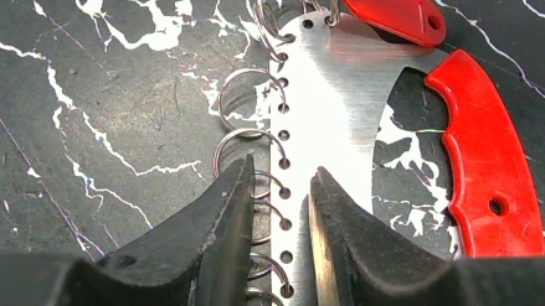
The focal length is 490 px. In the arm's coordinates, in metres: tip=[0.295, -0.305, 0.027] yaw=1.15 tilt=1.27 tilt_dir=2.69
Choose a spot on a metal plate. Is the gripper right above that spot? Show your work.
Metal plate: pixel (342, 69)
Going straight down, the gripper lands at: (276, 187)
Gap right in the image ≈ 0.023 m
Gap up in the image ≈ 0.044 m
Image right, in the arm's axes = (cos(yaw), sin(yaw)) = (cos(1.15), sin(1.15)) = (0.408, 0.913)
Image up, in the arm's axes = (-sin(yaw), cos(yaw)) = (-0.913, 0.408)
Move = gap right · image right + gap up · image up = 0.023 · (0.408, 0.913) + 0.044 · (-0.913, 0.408) = (-0.031, 0.039) m
Goal = tip + move = (0.295, -0.305) + (-0.031, 0.039) = (0.264, -0.266) m
Distance to move = √((-0.031)² + 0.039²) = 0.050 m
Lined up (within 0.02 m)? 0.050 ≥ 0.02, so no
